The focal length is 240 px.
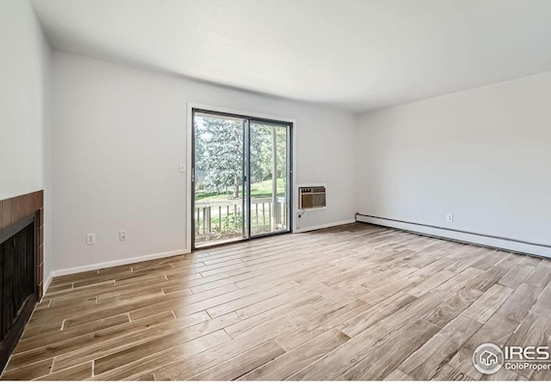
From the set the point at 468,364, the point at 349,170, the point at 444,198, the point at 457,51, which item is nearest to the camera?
the point at 468,364

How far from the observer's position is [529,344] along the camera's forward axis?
153cm

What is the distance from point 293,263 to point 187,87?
2.70 metres

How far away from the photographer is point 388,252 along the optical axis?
3334mm

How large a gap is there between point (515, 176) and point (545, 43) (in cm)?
170

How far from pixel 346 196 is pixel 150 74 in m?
4.12

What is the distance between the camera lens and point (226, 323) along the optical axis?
5.89ft

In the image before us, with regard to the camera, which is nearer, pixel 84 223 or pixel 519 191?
pixel 84 223

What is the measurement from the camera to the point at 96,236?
9.18 feet

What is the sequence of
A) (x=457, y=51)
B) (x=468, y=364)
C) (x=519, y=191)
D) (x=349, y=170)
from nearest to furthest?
(x=468, y=364) < (x=457, y=51) < (x=519, y=191) < (x=349, y=170)

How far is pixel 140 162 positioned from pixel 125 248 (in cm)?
105

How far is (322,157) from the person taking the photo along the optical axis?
481 cm

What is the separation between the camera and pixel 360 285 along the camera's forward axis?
2370mm

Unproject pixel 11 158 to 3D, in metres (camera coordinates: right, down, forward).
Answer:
(-1.59, -0.22, 1.49)

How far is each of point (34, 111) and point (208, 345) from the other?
2200 millimetres

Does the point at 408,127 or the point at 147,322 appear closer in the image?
the point at 147,322

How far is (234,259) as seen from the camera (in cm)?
314

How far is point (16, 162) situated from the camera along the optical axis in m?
1.59

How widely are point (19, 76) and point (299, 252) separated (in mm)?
3127

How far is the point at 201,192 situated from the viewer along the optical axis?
3.56 m

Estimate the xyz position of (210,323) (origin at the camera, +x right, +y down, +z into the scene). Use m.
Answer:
(-0.47, 0.93, 1.80)

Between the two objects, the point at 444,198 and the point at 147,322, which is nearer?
the point at 147,322

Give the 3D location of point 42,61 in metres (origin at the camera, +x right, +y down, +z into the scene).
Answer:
(-2.05, -1.17, 2.14)
